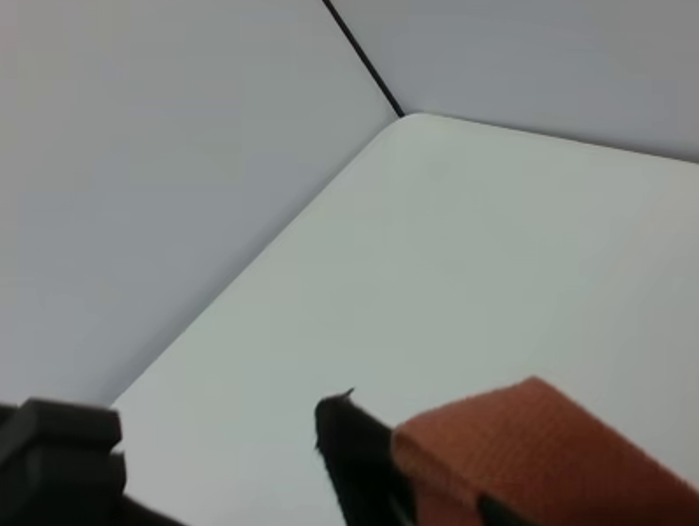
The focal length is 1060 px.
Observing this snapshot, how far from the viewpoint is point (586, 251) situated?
0.549 m

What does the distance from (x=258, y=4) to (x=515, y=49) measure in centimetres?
20.6

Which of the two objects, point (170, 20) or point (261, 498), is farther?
point (170, 20)

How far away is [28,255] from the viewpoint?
68.0cm

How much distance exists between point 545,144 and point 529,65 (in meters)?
0.059

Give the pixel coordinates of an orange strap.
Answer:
[582, 469]

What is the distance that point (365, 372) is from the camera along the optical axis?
1.911 ft

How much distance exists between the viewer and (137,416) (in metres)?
0.685

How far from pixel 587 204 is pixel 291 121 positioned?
0.258 meters

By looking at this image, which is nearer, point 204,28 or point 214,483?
point 214,483

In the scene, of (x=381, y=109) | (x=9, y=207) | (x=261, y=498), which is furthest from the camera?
(x=381, y=109)

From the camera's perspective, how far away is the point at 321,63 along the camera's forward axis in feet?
2.484

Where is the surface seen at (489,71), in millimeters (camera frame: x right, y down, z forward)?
(84, -114, 634)

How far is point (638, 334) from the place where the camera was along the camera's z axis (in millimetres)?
487

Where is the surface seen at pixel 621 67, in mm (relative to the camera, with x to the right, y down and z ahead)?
(136, -98, 534)

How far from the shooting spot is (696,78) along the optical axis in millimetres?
496

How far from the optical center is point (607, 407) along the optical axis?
467mm

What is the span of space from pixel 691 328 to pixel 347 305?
0.227m
